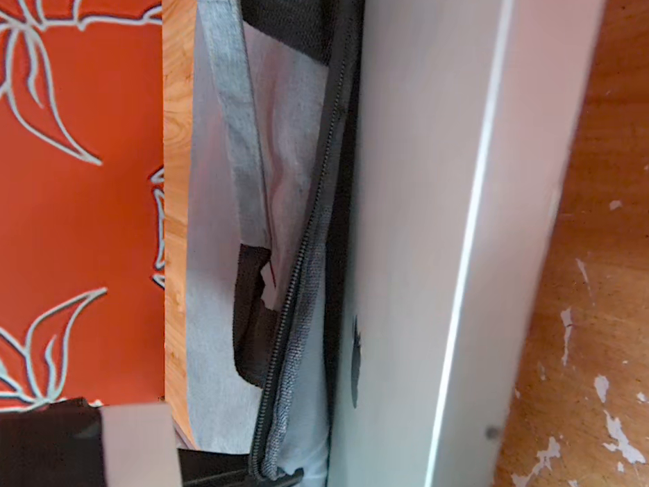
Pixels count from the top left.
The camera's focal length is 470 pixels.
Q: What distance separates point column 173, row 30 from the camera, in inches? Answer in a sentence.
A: Point column 173, row 30 has a depth from the camera of 27.5 inches.
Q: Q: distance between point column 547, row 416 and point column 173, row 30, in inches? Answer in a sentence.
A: From point column 547, row 416 to point column 173, row 30 it is 26.4 inches.
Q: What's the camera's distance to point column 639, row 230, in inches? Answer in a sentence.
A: From where the picture was taken, point column 639, row 230 is about 6.0 inches away.
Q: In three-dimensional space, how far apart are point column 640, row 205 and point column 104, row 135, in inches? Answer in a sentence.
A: The vector from point column 640, row 205 to point column 104, row 135 has a length of 28.3 inches.
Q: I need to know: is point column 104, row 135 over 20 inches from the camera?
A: Yes.
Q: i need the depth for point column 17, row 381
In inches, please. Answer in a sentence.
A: The estimated depth of point column 17, row 381 from the camera is 27.5 inches.
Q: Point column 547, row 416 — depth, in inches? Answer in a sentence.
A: Point column 547, row 416 is at a depth of 7.2 inches.
